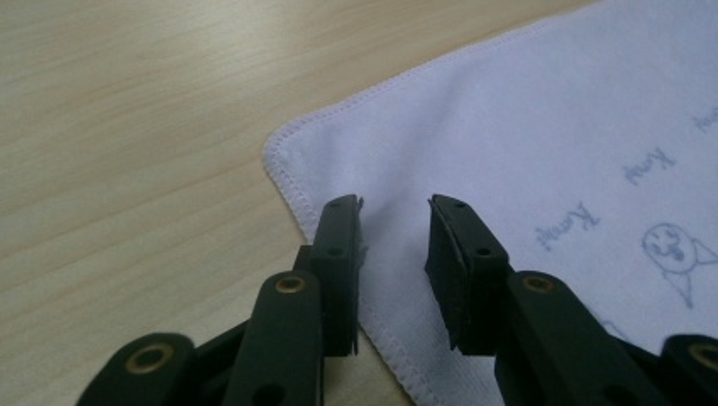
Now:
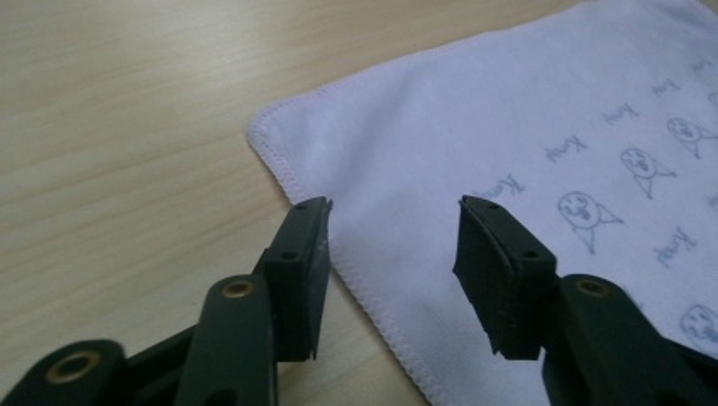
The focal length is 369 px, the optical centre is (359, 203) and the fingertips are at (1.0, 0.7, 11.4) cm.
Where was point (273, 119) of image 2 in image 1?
[294, 140]
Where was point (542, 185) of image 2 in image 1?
[621, 216]
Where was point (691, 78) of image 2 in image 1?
out of view
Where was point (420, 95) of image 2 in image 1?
[469, 103]
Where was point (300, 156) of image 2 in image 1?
[325, 190]
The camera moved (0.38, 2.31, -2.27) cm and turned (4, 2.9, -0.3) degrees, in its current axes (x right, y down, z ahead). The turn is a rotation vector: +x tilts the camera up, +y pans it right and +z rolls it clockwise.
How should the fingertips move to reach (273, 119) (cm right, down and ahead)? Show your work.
Match in image 1: (294, 140)
Lens distortion: small
Corrected for the turn = (294, 140) rotated by (-4, -2.9, 0.3) degrees = (276, 165)
Parallax in y = 165 − 119 = 46 px
Pixels from centre = 165 − 203 = -38 px
Depth = (focal length × move down − pixels from centre × move ahead) / parallax = (369 × 2.31 − (-38) × (-2.27)) / 46 = (852.39 − 86.26) / 46 = 766.13 / 46 = 16.7 cm
Right of the camera = (x − centre x) × depth / focal length = (273 − 359) × 16.7 / 369 = -3.9 cm
Down from the camera = (y − centre y) × depth / focal length = (119 − 203) × 16.7 / 369 = -3.8 cm
Offset = (right, down, depth) − fingertips = (-3.9, -3.8, 16.7) − (1.0, 0.7, 11.4) = (-4.9, -4.5, 5.3) cm
Between the fingers? no
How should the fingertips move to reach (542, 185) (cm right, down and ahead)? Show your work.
Match in image 1: (621, 216)
Lens distortion: small
Corrected for the turn = (621, 216) rotated by (-4, -2.9, 0.3) degrees = (595, 242)
Parallax in y = 242 − 185 = 57 px
Pixels from centre = 242 − 203 = 39 px
Depth = (focal length × move down − pixels from centre × move ahead) / parallax = (369 × 2.31 − 39 × (-2.27)) / 57 = (852.39 − (-88.53)) / 57 = 940.92 / 57 = 16.5 cm
Right of the camera = (x − centre x) × depth / focal length = (542 − 359) × 16.5 / 369 = 8.2 cm
Down from the camera = (y − centre y) × depth / focal length = (185 − 203) × 16.5 / 369 = -0.8 cm
Offset = (right, down, depth) − fingertips = (8.2, -0.8, 16.5) − (1.0, 0.7, 11.4) = (7.2, -1.5, 5.1) cm
Between the fingers? no
